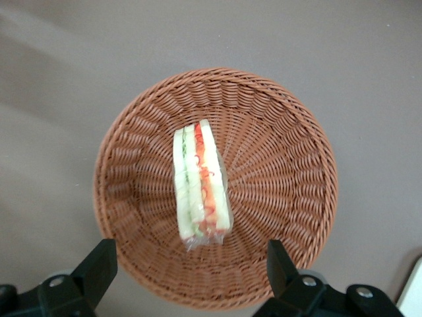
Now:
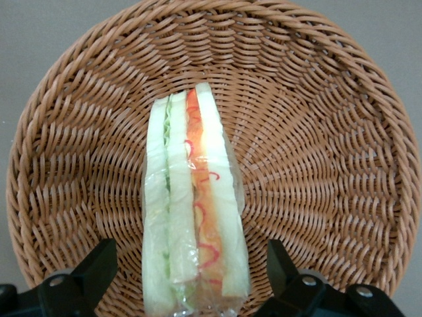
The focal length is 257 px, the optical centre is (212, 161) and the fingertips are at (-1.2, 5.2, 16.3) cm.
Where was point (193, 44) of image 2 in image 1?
[197, 96]
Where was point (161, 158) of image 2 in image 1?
[182, 165]
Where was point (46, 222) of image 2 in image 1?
[114, 207]
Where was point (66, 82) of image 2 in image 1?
[126, 124]
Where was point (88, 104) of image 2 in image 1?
[136, 135]
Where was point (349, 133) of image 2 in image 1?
[297, 145]
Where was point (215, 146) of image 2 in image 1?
[212, 157]
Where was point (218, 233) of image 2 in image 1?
[213, 201]
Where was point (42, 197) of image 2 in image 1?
[111, 191]
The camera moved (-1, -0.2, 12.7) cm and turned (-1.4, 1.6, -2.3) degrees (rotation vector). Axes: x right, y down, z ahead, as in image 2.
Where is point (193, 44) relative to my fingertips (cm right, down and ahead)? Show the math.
In image 1: (197, 96)
Lens distortion: small
Corrected for the turn = (197, 96) rotated by (1.4, -1.6, 2.3) degrees = (192, 88)
Parallax in y = 88 − 44 = 44 px
Pixels from centre = 88 − 161 = -73 px
Depth = (focal length × move down − pixels from centre × move ahead) / parallax = (257 × (-0.2) − (-73) × 12.7) / 44 = (-51.4 − (-927.1)) / 44 = 875.7 / 44 = 19.9 cm
Right of the camera = (x − centre x) × depth / focal length = (193 − 212) × 19.9 / 257 = -1.5 cm
Down from the camera = (y − centre y) × depth / focal length = (44 − 161) × 19.9 / 257 = -9.1 cm
From the fingertips = (right, down, depth) − fingertips = (-1.5, -9.1, 19.9) − (-1.2, 5.2, 16.3) = (-0.3, -14.3, 3.6) cm
Between the fingers? no
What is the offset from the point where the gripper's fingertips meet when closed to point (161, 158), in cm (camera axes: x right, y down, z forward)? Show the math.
In image 1: (182, 165)
Lens distortion: small, but the parallax is too slight for a reliable depth
Estimated depth ≈ 15.0 cm
Right of the camera = (x − centre x) × depth / focal length = (161 − 212) × 15.0 / 257 = -3.0 cm
Down from the camera = (y − centre y) × depth / focal length = (158 − 161) × 15.0 / 257 = -0.2 cm
From the fingertips = (right, down, depth) − fingertips = (-3.0, -0.2, 15.0) − (-1.2, 5.2, 16.3) = (-1.8, -5.4, -1.3) cm
Between the fingers? no
